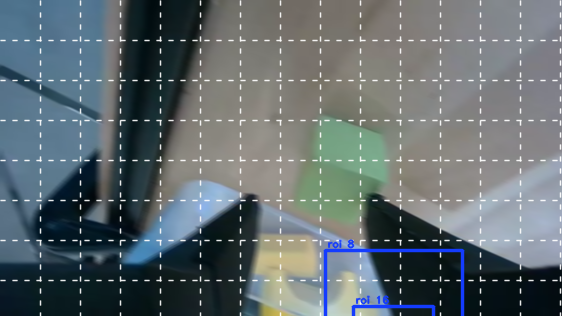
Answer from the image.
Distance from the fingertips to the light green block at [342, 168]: 2.1 cm.
